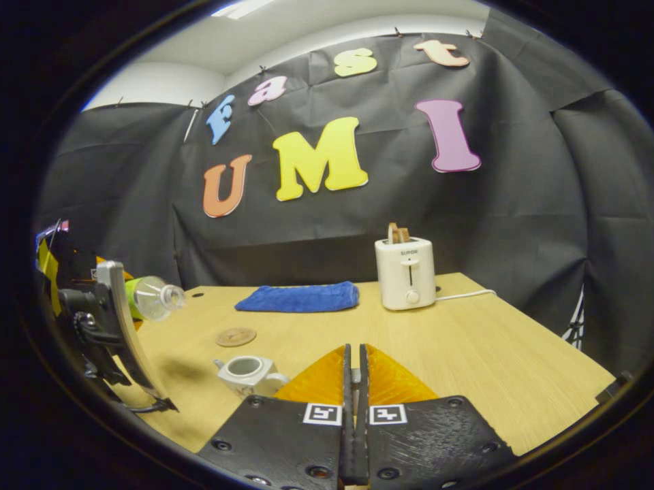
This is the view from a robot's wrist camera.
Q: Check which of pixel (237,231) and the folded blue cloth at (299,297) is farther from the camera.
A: pixel (237,231)
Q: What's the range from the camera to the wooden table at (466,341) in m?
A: 0.256 m
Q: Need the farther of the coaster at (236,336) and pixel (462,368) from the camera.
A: the coaster at (236,336)
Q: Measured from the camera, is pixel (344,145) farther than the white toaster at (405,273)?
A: yes
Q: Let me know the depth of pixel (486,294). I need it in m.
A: 0.409 m
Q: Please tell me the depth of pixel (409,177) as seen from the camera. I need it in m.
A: 0.608 m
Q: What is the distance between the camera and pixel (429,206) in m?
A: 0.605 m
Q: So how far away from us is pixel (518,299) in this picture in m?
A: 0.466 m
